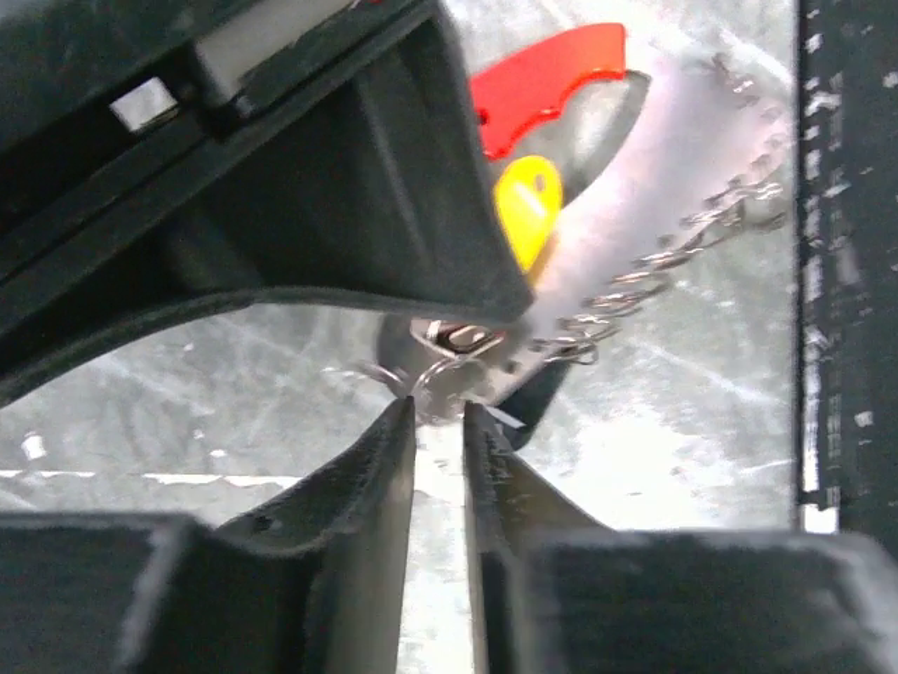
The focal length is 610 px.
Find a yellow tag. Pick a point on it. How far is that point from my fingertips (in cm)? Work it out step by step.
Where the fingertips would meet: pixel (439, 412), depth ≈ 14.9 cm
Yellow tag: pixel (529, 193), depth ≈ 16.4 cm
Ahead = object depth − fingertip depth = 16.4 − 14.9 = 1.5 cm
Right of the fingertips ≈ 2.4 cm
Down from the fingertips ≈ -5.7 cm
Distance = √(ahead² + right² + down²) = √(1.5² + 2.4² + (-5.7)²) = 6.4 cm
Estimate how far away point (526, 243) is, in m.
0.166
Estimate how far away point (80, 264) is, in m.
0.081
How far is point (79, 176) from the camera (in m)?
0.079
